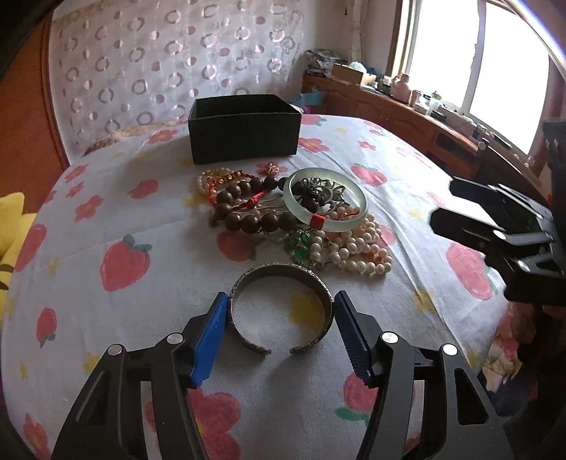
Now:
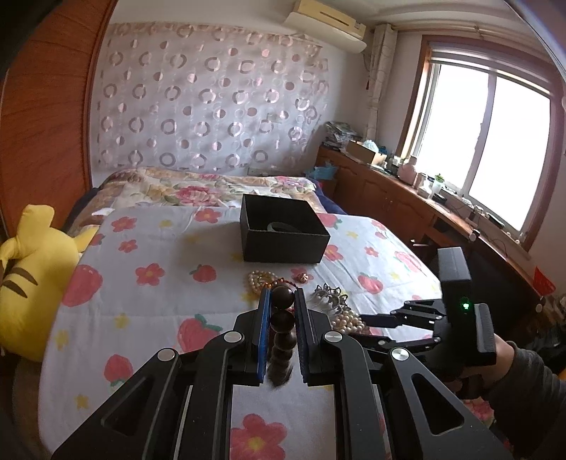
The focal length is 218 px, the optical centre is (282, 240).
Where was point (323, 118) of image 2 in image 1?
[303, 46]
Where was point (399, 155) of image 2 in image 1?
[389, 74]
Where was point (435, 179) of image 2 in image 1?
[432, 97]
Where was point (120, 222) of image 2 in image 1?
[73, 172]
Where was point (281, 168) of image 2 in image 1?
hidden
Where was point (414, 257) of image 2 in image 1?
[421, 155]
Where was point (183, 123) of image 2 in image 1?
[154, 79]
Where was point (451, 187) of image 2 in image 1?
[450, 105]
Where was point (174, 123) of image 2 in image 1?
[144, 82]
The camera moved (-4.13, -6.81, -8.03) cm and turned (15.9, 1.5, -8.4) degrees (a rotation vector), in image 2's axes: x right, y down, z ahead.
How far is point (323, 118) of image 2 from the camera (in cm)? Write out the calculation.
Match in image 1: (303, 46)
Lens distortion: too large to triangulate
Depth by eye ≈ 206.1 cm
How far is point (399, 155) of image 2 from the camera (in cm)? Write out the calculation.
Match in image 1: (389, 74)
Lens distortion: too large to triangulate
Depth by eye ≈ 178.1 cm
